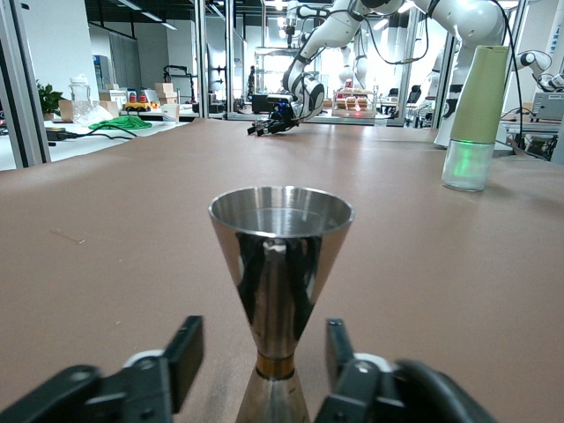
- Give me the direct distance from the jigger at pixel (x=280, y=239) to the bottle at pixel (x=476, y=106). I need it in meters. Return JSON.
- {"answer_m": 0.588}
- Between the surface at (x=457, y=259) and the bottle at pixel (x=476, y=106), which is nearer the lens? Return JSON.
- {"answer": "surface at (x=457, y=259)"}
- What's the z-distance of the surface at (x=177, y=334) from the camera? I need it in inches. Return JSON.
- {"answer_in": 5.5}
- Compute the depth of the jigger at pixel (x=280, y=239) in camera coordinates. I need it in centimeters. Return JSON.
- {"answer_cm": 9.3}
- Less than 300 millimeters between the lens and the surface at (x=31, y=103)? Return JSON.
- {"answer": false}
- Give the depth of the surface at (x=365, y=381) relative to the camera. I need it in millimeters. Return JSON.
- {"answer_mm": 106}
